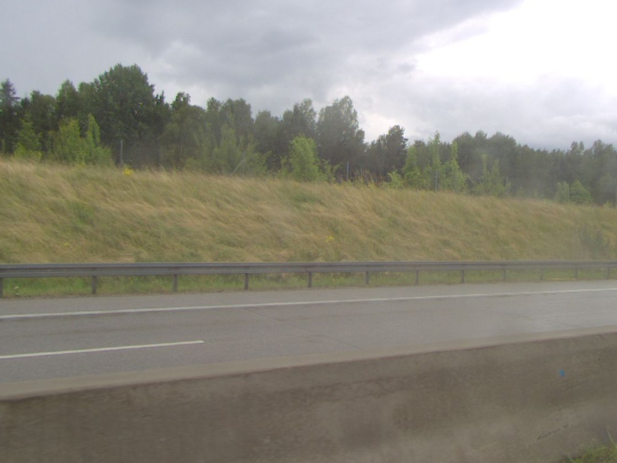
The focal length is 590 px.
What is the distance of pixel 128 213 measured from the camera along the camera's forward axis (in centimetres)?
2088

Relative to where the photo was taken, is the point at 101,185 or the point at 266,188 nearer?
the point at 101,185

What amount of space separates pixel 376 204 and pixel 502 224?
7360 mm

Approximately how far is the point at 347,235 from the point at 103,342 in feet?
53.4

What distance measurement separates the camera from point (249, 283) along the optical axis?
16.4 m

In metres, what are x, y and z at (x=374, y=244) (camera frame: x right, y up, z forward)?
(2.75, -0.53, 24.13)

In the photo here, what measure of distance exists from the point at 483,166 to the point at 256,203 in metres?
17.8

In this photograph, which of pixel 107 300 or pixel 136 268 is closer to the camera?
pixel 107 300

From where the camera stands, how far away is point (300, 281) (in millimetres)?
17261

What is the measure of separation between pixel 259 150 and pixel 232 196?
7582 millimetres

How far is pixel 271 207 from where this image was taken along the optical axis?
78.2 feet

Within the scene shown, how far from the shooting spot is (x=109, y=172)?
2292 centimetres

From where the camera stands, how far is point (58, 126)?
26748 millimetres

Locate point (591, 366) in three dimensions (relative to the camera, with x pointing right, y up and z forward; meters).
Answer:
(2.05, -0.94, 4.16)

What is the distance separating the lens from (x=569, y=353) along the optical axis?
406 centimetres

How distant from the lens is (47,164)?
72.9 ft

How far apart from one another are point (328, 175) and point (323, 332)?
1947 centimetres

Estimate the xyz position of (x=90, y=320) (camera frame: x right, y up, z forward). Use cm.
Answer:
(-361, -141, 990)

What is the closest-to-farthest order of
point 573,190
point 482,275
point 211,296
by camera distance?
1. point 211,296
2. point 482,275
3. point 573,190

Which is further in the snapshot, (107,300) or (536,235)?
(536,235)

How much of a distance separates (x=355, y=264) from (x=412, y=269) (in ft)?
18.3

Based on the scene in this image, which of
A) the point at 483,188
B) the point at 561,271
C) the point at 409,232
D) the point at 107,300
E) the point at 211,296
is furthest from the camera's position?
the point at 483,188

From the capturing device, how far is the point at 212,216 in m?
22.1
